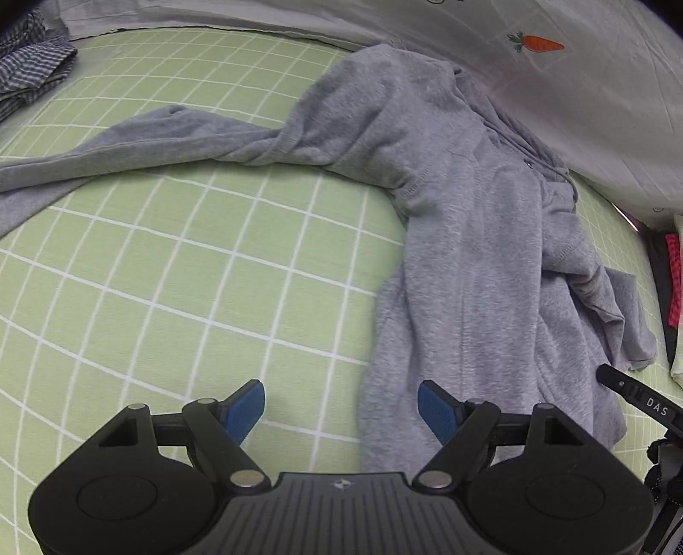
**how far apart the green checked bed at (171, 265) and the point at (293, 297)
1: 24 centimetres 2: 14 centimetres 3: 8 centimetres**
3

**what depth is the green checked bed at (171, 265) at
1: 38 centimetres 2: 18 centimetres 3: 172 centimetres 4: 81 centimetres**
2

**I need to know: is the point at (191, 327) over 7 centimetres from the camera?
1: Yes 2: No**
1

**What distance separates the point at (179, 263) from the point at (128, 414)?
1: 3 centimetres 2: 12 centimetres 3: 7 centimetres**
2

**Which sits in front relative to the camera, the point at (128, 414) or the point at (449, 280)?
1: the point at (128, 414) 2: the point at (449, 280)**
1

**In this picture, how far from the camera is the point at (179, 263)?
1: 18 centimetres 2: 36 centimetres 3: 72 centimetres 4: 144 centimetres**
1

